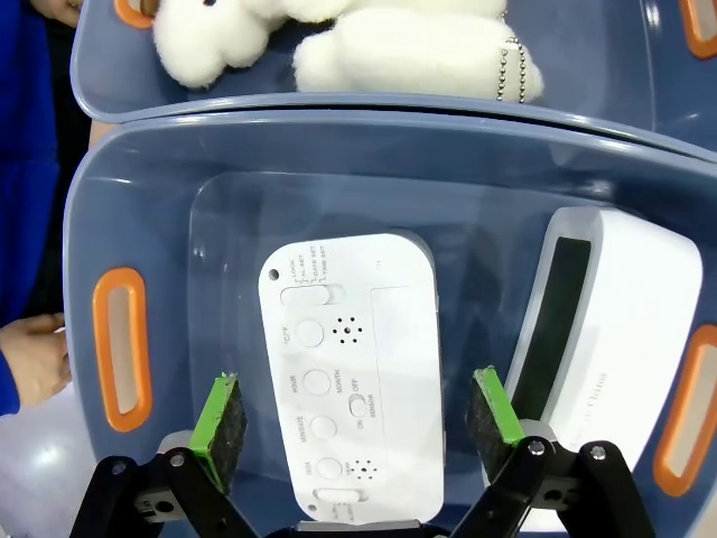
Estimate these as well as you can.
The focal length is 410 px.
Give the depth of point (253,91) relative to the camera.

0.197 metres

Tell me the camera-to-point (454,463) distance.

0.212 metres

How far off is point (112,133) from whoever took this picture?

0.124 metres

